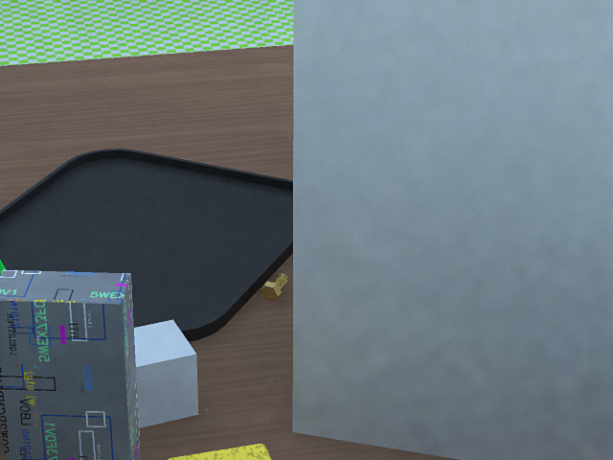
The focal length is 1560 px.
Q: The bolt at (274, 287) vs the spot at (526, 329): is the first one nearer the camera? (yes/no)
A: No.
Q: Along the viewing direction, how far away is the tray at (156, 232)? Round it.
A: 1.45 metres.
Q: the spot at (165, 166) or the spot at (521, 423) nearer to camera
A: The spot at (521, 423).
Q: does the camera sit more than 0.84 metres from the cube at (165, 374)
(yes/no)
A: Yes.
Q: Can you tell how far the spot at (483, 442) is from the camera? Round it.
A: 1.13 metres.
